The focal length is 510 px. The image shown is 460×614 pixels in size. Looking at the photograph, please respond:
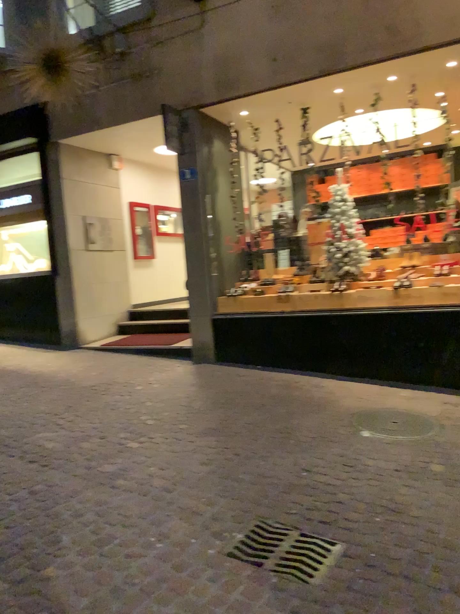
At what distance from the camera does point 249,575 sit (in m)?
2.28

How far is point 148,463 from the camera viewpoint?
342 centimetres

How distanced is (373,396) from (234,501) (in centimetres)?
246

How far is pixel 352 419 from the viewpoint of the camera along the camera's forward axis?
423 centimetres

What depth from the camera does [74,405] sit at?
462 centimetres

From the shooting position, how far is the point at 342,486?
121 inches

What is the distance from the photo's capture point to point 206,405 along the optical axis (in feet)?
15.3

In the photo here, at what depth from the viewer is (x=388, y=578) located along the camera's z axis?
7.38 ft

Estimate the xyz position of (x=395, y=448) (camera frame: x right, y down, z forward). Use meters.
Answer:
(1.19, 1.06, 3.62)

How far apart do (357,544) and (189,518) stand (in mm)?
878

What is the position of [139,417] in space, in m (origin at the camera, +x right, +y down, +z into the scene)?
(-0.77, 0.99, 4.32)

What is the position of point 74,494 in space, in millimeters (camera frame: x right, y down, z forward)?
(-911, 1140, 2992)

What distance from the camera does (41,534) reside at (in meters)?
2.56

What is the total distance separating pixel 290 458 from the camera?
3.49 m

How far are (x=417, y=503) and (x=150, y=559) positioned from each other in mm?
1503
